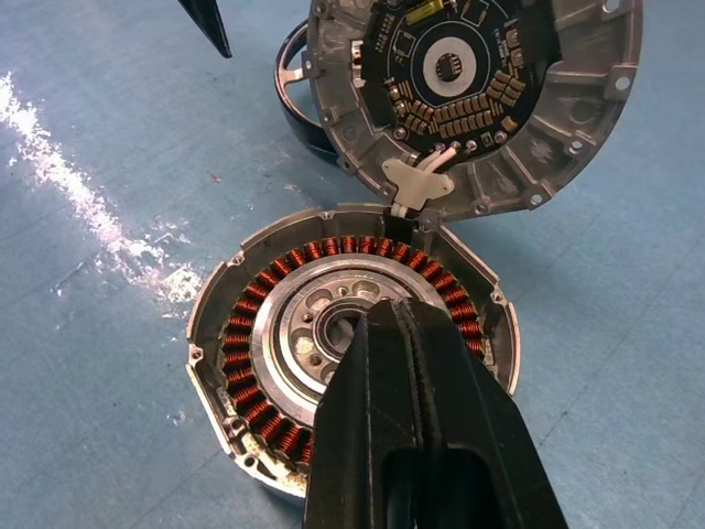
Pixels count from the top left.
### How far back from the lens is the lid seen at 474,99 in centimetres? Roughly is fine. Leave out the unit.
13

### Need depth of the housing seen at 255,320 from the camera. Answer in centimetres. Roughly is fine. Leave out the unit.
14

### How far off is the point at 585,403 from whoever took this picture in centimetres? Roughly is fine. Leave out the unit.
15

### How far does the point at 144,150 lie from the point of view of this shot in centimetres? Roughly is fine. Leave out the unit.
23

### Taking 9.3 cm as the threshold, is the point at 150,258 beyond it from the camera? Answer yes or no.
yes

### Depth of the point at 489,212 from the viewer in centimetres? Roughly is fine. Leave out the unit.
14

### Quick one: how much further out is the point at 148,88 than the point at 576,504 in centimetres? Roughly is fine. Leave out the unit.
14

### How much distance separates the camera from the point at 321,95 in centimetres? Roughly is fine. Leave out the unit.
15

